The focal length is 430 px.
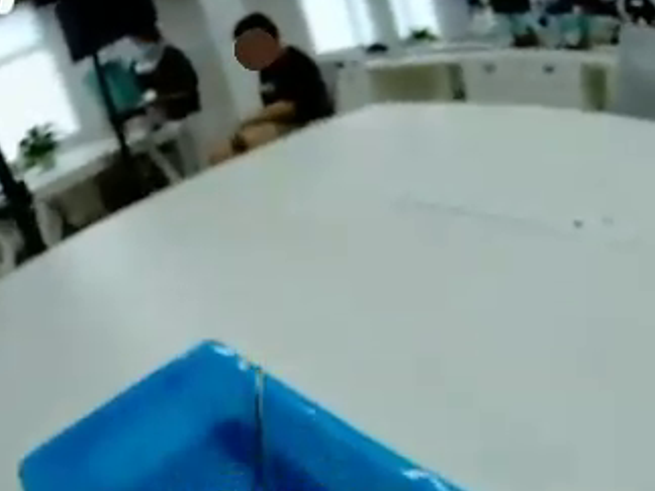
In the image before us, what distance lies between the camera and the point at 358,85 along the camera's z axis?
3.030m

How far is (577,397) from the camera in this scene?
19.4 centimetres

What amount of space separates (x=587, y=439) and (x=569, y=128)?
2.158ft

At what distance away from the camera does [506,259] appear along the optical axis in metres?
0.330

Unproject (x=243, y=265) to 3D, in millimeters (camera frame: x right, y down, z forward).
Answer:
(-81, 19, 407)

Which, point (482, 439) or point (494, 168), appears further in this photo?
point (494, 168)

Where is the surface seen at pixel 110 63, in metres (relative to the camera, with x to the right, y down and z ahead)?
(-0.853, -0.777, 1.481)

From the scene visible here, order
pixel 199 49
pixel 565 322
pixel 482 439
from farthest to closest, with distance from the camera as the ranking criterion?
pixel 199 49, pixel 565 322, pixel 482 439

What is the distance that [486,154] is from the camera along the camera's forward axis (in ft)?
1.917

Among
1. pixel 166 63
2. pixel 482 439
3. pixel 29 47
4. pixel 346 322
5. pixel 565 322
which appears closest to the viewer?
pixel 482 439

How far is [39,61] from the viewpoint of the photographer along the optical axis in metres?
2.950

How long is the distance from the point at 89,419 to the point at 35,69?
4068 mm

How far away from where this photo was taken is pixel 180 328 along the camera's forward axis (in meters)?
0.326

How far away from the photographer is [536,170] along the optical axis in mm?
498

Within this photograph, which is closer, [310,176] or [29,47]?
[310,176]

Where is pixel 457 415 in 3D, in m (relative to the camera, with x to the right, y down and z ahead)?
(0.071, 0.086, 0.204)

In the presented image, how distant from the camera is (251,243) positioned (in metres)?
0.455

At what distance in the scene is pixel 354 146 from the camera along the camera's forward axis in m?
0.751

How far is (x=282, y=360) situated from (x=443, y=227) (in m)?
0.213

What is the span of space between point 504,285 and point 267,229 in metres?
0.272

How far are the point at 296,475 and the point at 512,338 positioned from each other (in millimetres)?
156

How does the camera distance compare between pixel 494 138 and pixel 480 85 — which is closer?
pixel 494 138

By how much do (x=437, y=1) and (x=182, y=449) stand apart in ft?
23.134
